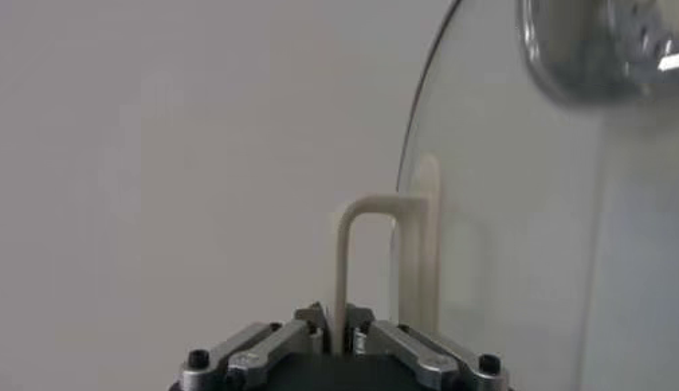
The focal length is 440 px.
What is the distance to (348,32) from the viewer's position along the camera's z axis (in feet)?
1.775

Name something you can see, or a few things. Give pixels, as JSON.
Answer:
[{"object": "glass", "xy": [554, 251]}]

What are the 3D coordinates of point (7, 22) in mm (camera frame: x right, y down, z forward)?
(-401, -209, 509)

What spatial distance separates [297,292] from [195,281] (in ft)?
0.422

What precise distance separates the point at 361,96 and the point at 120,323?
415mm

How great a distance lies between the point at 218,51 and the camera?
53.1 cm

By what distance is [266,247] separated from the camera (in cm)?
54.6

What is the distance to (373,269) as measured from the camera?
0.555 m

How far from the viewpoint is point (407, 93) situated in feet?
1.800

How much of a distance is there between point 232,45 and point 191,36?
0.168 feet

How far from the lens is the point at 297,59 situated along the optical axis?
53.8cm

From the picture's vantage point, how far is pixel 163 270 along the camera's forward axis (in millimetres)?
539

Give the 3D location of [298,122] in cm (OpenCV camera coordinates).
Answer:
(-5.1, -8.8, 54.2)

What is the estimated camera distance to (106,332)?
53.8 cm

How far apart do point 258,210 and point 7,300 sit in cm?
33.8
